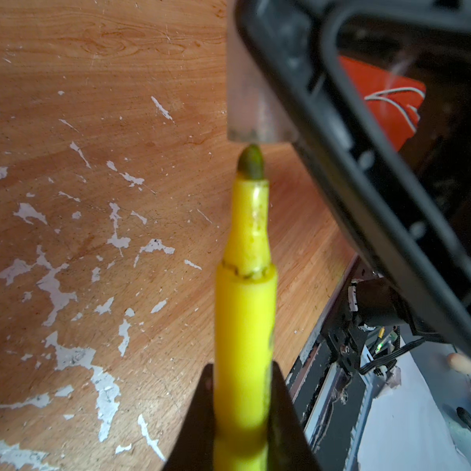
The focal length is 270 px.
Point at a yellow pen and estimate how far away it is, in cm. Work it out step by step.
Pixel: (245, 310)
Endpoints: (215, 307), (275, 310)
Size in pixels = sqrt((275 - 215)**2 + (310 - 307)**2) = 60 px
Actual size ~ 1.5 cm
Depth = focal length * actual size / size in pixels = 270 * 1.5 / 60 = 6.8 cm
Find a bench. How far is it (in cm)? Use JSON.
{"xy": [15, 122], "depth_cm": 19.0}
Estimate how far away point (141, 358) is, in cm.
19.5
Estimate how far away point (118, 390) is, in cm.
18.1
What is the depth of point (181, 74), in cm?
31.4
